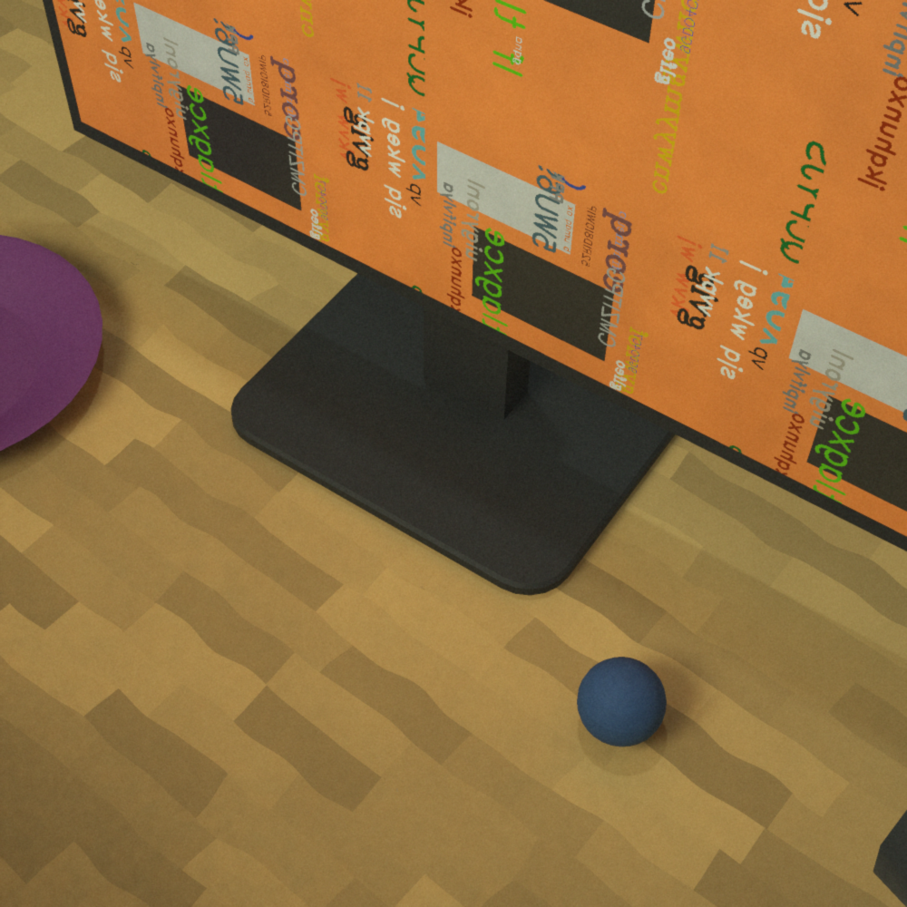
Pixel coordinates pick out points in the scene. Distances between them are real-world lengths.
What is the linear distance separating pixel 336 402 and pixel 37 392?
0.171m

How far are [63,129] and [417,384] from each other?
0.335 meters

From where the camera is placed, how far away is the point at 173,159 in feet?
2.712

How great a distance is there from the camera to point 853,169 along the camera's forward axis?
0.560 m

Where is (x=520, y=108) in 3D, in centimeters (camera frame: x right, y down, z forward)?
(2.9, -15.0, 64.2)

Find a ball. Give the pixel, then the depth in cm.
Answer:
(621,701), 68.6 cm

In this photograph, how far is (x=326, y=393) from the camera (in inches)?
33.03

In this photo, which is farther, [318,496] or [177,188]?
[177,188]

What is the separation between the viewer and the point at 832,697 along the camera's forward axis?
2.408 ft

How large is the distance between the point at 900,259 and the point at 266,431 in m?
0.377

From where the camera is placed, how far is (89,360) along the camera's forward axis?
0.836 meters

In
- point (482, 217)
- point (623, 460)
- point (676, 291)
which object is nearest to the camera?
point (676, 291)

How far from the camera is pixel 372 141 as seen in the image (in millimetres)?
715

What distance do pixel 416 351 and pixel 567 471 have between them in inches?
4.76

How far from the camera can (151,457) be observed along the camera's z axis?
0.822m

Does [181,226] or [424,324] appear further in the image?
[181,226]

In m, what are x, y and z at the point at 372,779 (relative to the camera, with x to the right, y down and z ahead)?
(-0.039, 0.156, 0.704)

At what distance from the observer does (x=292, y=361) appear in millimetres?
853
